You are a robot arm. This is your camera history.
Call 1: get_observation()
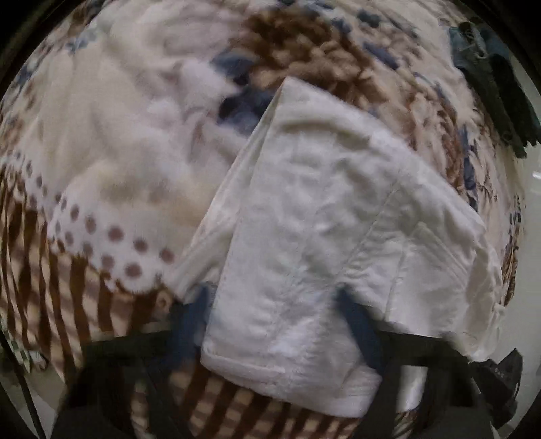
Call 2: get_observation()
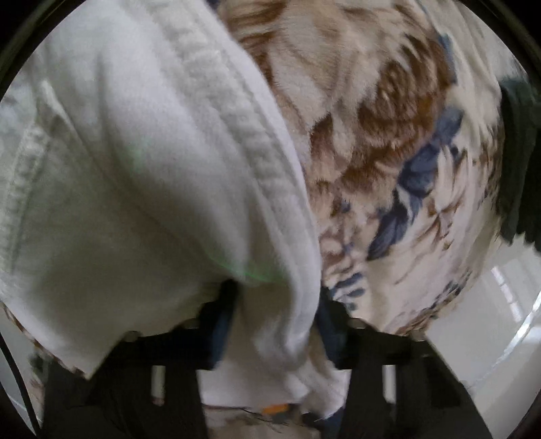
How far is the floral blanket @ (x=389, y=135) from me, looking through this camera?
Looking through the camera, the floral blanket @ (x=389, y=135) is about 12.0 cm away.

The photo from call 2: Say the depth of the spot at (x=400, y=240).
The range from the camera to the spot at (x=400, y=240) is 17.1 cm.

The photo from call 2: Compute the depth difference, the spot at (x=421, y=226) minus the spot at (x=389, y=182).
The spot at (x=421, y=226) sits deeper in the scene than the spot at (x=389, y=182), by 2.8 cm.

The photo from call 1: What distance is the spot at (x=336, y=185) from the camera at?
The spot at (x=336, y=185) lies at roughly 11.4 cm from the camera.

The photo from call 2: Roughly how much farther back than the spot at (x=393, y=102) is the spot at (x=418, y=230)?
The spot at (x=418, y=230) sits deeper in the scene than the spot at (x=393, y=102), by 6.4 cm.

